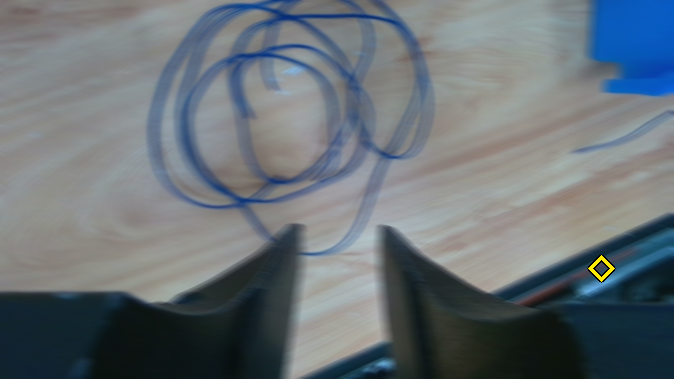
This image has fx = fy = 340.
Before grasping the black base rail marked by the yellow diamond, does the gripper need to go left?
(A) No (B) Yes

(A) No

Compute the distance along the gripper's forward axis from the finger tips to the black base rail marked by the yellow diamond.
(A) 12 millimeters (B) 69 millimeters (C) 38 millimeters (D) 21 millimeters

(B) 69 millimeters

